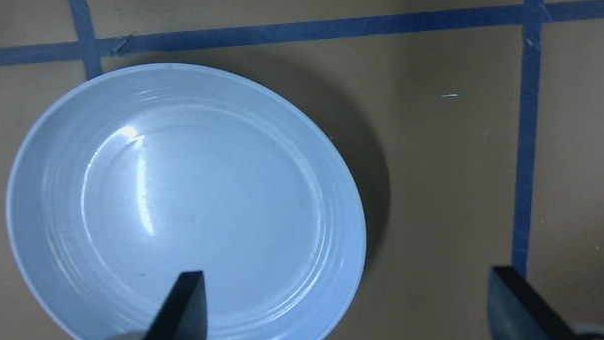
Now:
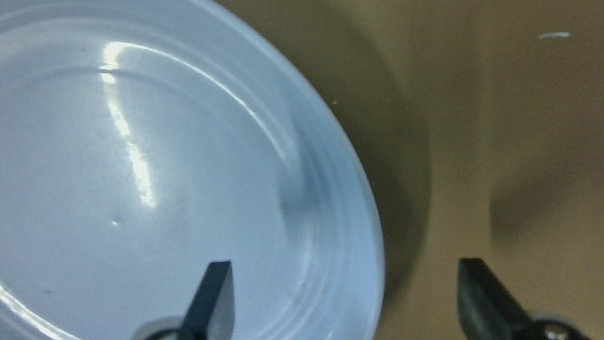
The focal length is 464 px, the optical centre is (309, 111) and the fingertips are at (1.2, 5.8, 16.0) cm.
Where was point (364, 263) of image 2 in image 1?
[353, 233]
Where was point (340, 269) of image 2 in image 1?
[339, 239]
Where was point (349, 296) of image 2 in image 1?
[344, 257]
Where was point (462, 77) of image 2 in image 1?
[403, 120]
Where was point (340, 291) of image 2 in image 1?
[339, 254]
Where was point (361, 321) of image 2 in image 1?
[352, 273]
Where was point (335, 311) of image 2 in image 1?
[336, 268]
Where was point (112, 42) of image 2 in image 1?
[199, 109]
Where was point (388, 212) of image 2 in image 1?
[367, 200]
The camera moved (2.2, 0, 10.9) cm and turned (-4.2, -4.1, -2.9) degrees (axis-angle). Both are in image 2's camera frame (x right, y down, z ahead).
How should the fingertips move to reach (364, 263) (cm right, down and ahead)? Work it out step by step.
Same point in image 1: (353, 233)
Lens distortion: small
Without the rotation = (353, 233) rotated by (4.2, 4.1, 2.9) degrees = (380, 201)
Disparity in y = 201 − 263 = -62 px
Pixels from centre = 201 − 111 = 90 px
Depth = (focal length × move down − pixels from centre × move ahead) ÷ disparity = (464 × 0 − 90 × 10.9) ÷ (-62) = (0 − 981) ÷ (-62) = -981 ÷ (-62) = 15.8 cm
Right of the camera = (x − centre x) × depth ÷ focal length = (364 − 309) × 15.8 ÷ 464 = 1.9 cm
Down from the camera = (y − centre y) × depth ÷ focal length = (263 − 111) × 15.8 ÷ 464 = 5.2 cm
Offset = (right, down, depth) − fingertips = (1.9, 5.2, 15.8) − (1.2, 5.8, 16.0) = (0.7, -0.6, -0.2) cm
If I closed now, would that point be between the fingertips? yes
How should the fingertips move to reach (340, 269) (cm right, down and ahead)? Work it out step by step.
Same point in image 1: (339, 239)
Lens distortion: small
Without the rotation = (339, 239) rotated by (4.2, 4.1, 2.9) degrees = (366, 206)
Disparity in y = 206 − 269 = -63 px
Pixels from centre = 206 − 111 = 95 px
Depth = (focal length × move down − pixels from centre × move ahead) ÷ disparity = (464 × 0 − 95 × 10.9) ÷ (-63) = (0 − 1035.5) ÷ (-63) = -1035.5 ÷ (-63) = 16.4 cm
Right of the camera = (x − centre x) × depth ÷ focal length = (340 − 309) × 16.4 ÷ 464 = 1.1 cm
Down from the camera = (y − centre y) × depth ÷ focal length = (269 − 111) × 16.4 ÷ 464 = 5.6 cm
Offset = (right, down, depth) − fingertips = (1.1, 5.6, 16.4) − (1.2, 5.8, 16.0) = (-0.1, -0.2, 0.4) cm
If I closed now, would that point be between the fingertips? maybe
